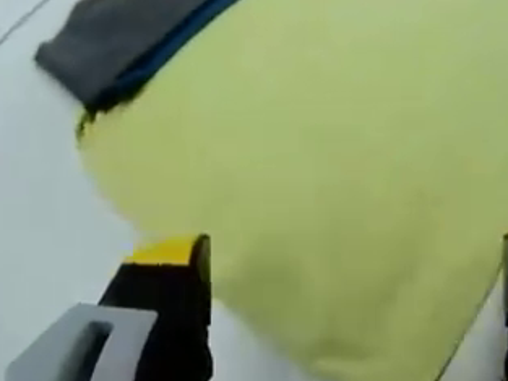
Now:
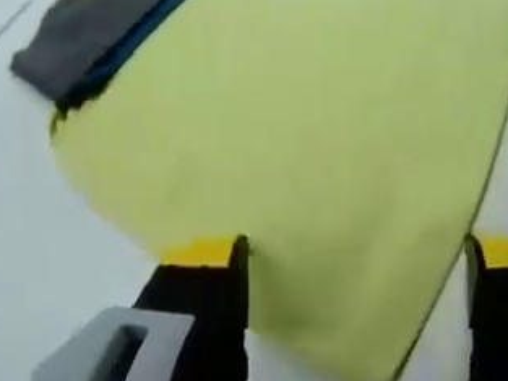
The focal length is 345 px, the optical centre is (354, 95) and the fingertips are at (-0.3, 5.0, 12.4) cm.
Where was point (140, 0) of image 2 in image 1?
[176, 4]
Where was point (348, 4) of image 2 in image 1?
[391, 30]
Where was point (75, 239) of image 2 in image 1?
[99, 245]
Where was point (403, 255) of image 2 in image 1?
[435, 281]
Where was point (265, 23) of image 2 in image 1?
[307, 43]
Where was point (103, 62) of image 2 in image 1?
[136, 66]
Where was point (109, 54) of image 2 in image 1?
[143, 58]
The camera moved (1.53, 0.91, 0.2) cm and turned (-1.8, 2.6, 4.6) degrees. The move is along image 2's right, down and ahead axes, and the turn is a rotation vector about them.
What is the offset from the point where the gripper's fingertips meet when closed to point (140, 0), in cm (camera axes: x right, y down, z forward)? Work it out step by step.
In image 1: (176, 4)
Lens distortion: too large to triangulate
Depth ~ 23.9 cm
Right of the camera ~ -17.8 cm
Down from the camera ~ -7.9 cm
Offset = (right, down, depth) - fingertips = (-17.8, -7.9, 23.9) - (-0.3, 5.0, 12.4) = (-17.5, -12.9, 11.5) cm
Is that point where the fingertips would close? no
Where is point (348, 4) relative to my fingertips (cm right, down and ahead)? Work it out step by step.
In image 1: (391, 30)
Lens distortion: small
Without the rotation = (391, 30) rotated by (1.8, -2.6, -4.6) degrees = (370, 17)
Disparity in x = 370 - 348 = 22 px
Pixels from centre = 370 - 354 = 16 px
Depth = (focal length * move right - pixels from centre * move ahead) / disparity = (345 * 1.53 - 16 * 0.2) / 22 = (527.85 - 3.2) / 22 = 524.65 / 22 = 23.8 cm
Right of the camera ~ -0.5 cm
Down from the camera ~ -6.5 cm
Offset = (right, down, depth) - fingertips = (-0.5, -6.5, 23.8) - (-0.3, 5.0, 12.4) = (-0.2, -11.5, 11.4) cm
Is that point where the fingertips would close? no
